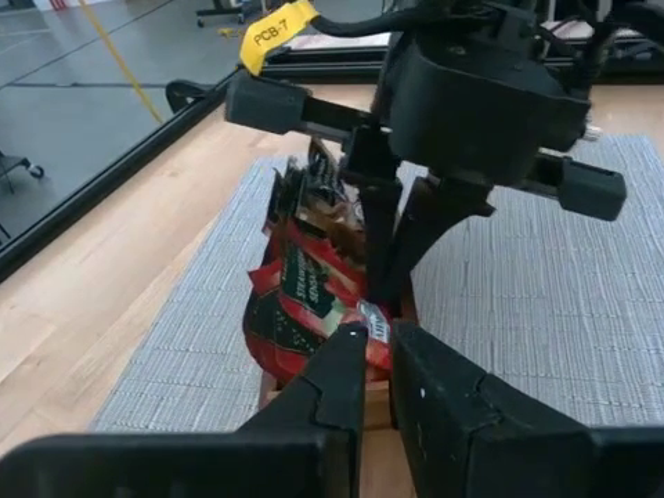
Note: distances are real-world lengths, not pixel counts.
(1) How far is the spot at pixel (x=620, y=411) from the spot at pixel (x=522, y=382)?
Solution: Straight line: 4.6 centimeters.
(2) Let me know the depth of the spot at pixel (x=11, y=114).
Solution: Depth: 386.2 centimeters.
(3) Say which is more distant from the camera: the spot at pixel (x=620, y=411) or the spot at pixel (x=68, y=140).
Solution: I'd go with the spot at pixel (x=68, y=140).
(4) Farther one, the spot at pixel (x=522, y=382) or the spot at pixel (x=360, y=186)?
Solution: That would be the spot at pixel (x=522, y=382).
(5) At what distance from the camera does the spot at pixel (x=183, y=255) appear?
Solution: Estimated at 38.9 centimeters.
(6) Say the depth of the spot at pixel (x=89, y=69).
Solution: 437.8 centimeters from the camera.
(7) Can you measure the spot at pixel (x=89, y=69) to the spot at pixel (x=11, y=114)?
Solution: Around 87.8 centimeters.
